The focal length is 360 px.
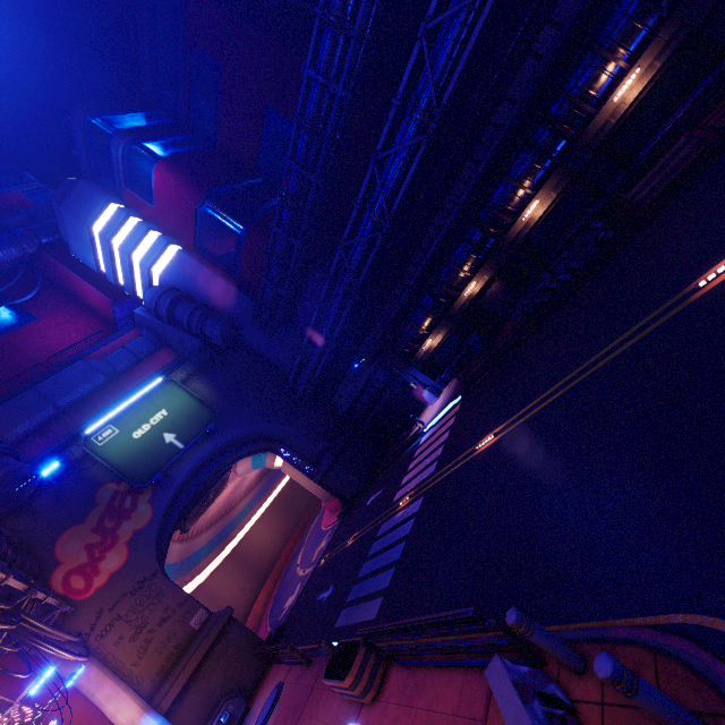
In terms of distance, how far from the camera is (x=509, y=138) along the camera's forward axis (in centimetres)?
1529

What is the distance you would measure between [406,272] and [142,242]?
95.1 feet

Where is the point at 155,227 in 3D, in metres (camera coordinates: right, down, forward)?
(-20.55, -13.46, 36.03)

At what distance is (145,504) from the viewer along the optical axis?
24297mm

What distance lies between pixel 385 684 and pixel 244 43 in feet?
136

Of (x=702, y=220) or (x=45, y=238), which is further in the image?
(x=45, y=238)

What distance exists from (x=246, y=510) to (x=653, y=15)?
65078mm

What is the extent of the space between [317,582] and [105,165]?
4172 cm

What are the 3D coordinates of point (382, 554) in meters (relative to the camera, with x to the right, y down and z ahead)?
(0.86, 8.30, 15.67)

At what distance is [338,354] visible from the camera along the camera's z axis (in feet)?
105

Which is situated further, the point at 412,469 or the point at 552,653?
the point at 412,469

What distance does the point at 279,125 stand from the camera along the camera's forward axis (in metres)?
32.9

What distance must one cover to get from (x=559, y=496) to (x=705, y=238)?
7.05 m

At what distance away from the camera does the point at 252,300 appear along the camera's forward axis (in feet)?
114

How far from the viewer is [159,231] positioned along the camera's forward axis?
3647cm

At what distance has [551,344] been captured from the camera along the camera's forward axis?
1317cm

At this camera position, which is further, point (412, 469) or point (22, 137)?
point (22, 137)

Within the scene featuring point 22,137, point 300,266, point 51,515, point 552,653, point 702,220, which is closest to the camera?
point 552,653

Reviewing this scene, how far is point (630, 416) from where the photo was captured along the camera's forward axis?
7.06 meters

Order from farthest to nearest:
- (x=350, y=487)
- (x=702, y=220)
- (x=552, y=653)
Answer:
(x=350, y=487)
(x=702, y=220)
(x=552, y=653)

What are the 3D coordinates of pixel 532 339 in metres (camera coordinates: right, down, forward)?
(7.27, -0.99, 15.46)

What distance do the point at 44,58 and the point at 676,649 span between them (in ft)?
242

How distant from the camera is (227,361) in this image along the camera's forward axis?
109 ft
